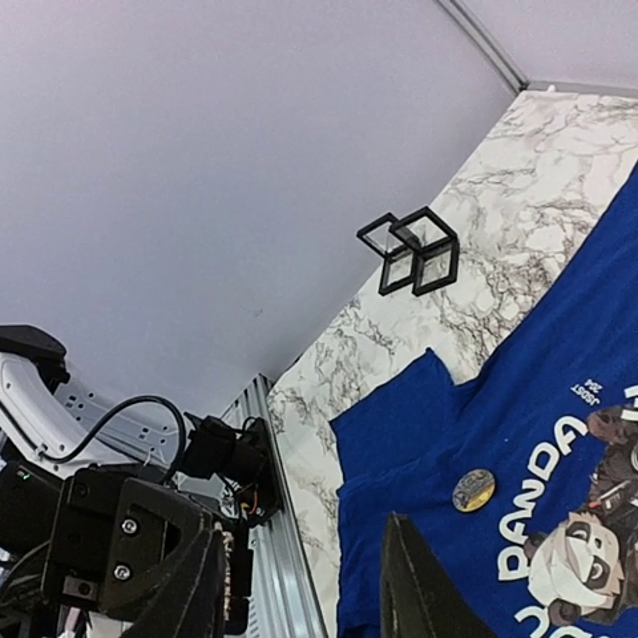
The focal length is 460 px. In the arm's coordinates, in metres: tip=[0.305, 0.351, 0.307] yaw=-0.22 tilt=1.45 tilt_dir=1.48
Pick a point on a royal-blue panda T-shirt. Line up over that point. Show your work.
Royal-blue panda T-shirt: at (592, 415)
Spot straight below the gripper: (608, 621)
Error right in the picture ~ 0.053 m, ignoring height (the point only appears left of the landing spot because of the viewpoint)
Error up in the picture ~ 0.156 m
Picture right, in the arm's axes = (cos(yaw), sin(yaw)) = (cos(-0.22), sin(-0.22)) = (0.976, -0.218)
Picture up, in the arm's axes = (-sin(yaw), cos(yaw)) = (0.218, 0.976)
Move = error right * picture right + error up * picture up = 0.053 * (0.976, -0.218) + 0.156 * (0.218, 0.976) = (0.086, 0.141) m
Target = tip + move = (0.305, 0.351) + (0.086, 0.141) = (0.391, 0.492) m
Length of the move = sqrt(0.086**2 + 0.141**2) = 0.165 m
Lined up before moving (within 0.02 m)? 0.165 >= 0.02, so no
